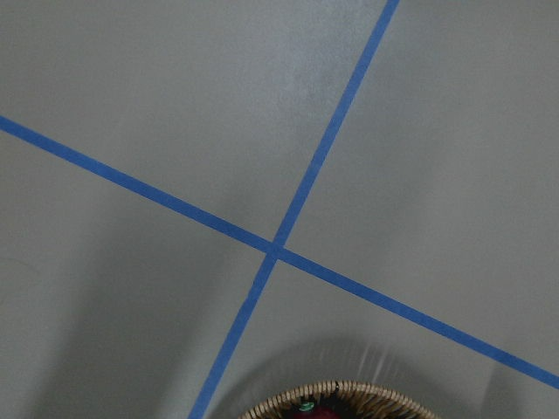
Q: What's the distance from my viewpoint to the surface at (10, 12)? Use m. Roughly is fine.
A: Its depth is about 0.32m.
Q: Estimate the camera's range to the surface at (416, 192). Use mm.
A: The depth is 344mm.
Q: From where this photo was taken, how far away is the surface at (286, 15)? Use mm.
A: The camera is 348mm from the surface at (286, 15).
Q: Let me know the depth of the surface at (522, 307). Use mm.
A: Somewhere near 345mm.
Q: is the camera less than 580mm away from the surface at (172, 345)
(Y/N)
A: Y
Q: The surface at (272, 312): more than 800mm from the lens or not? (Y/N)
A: N
